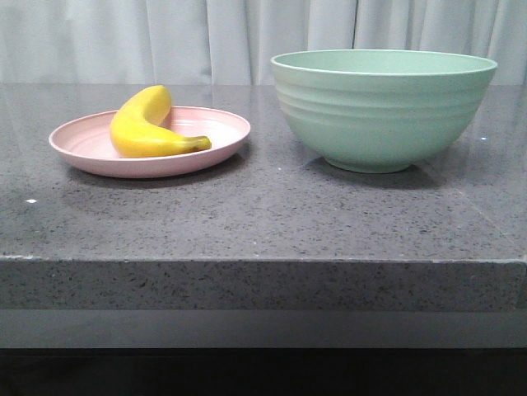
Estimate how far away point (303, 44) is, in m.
0.825
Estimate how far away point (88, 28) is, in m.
0.802
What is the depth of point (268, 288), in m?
0.258
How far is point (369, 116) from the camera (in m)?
0.308
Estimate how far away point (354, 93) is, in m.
0.302
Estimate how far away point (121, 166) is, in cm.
33.1
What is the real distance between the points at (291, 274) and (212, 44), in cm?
66.3
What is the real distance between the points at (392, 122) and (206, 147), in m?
0.154
